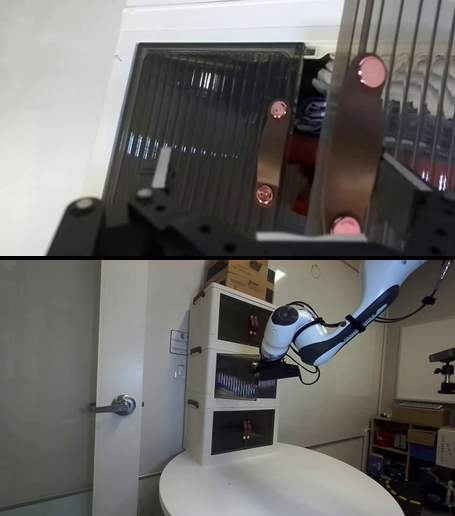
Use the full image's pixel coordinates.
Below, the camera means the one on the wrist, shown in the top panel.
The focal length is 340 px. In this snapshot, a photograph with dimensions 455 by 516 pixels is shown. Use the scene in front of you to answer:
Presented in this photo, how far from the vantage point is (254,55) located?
1.048 ft

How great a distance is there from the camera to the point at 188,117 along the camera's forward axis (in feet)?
1.121

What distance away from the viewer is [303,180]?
38.2 cm

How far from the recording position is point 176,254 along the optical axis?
0.095m

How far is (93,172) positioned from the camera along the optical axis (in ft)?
1.222

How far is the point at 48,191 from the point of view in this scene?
2.594ft

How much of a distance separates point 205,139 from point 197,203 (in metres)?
0.062

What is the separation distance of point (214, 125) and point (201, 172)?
0.157 ft

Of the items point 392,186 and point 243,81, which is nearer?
point 392,186

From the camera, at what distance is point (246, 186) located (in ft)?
0.997

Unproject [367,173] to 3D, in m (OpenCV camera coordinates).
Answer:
(0.064, 0.021, 0.159)

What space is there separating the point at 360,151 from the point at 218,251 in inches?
4.02

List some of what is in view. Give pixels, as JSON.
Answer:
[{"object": "ribbed door", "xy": [426, 106]}]

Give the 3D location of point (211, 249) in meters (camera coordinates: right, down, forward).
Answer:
(-0.004, 0.031, 0.085)

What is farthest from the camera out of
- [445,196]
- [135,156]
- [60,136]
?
[60,136]

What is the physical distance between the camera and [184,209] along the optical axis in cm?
32.6

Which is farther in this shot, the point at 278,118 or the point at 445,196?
the point at 278,118

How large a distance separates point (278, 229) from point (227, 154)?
80 mm
